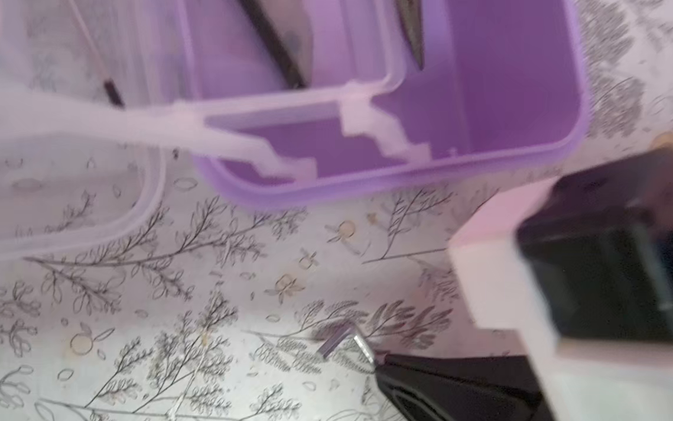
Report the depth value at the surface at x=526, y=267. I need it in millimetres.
92 millimetres.

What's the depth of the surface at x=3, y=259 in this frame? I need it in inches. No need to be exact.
7 inches.

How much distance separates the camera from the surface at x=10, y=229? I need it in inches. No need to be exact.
7 inches.

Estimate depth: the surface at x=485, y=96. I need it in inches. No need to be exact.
9 inches.

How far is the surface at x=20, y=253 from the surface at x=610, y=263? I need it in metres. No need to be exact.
0.21 metres.

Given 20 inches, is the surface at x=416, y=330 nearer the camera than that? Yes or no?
Yes.

